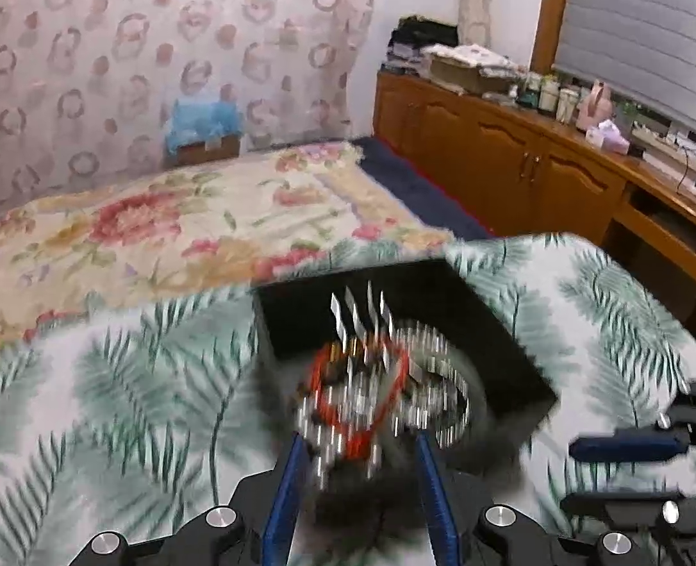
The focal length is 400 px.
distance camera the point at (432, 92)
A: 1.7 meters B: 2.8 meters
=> A: 1.7 meters
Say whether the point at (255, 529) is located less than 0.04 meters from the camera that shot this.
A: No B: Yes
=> A: No
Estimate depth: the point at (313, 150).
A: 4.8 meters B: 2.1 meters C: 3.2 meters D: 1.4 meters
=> D: 1.4 meters
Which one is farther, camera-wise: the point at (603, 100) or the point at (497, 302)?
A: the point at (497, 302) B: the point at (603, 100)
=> B: the point at (603, 100)
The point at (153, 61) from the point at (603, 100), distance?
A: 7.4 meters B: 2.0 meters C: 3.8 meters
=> B: 2.0 meters
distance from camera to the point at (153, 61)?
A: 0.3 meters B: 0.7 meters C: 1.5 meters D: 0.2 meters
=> C: 1.5 meters
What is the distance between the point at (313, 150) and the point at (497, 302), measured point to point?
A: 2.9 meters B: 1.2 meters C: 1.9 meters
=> B: 1.2 meters
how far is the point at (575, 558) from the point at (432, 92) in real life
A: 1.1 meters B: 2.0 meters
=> B: 2.0 meters
